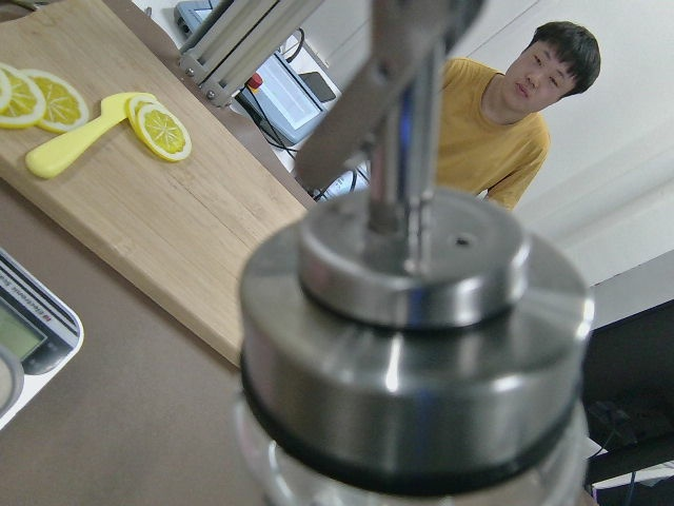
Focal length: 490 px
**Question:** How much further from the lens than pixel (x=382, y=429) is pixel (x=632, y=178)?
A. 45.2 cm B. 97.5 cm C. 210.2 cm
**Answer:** C

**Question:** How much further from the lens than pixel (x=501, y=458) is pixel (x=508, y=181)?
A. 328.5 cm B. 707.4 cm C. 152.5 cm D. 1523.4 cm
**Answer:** C

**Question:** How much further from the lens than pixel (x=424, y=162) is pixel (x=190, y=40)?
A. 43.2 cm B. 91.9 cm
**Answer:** A

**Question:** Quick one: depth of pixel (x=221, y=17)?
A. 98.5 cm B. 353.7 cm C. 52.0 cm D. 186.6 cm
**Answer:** C

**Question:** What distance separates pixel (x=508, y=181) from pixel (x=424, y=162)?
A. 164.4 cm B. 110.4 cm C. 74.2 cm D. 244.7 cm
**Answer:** A

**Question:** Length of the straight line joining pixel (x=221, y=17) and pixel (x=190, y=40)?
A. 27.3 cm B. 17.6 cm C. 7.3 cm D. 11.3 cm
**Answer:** C

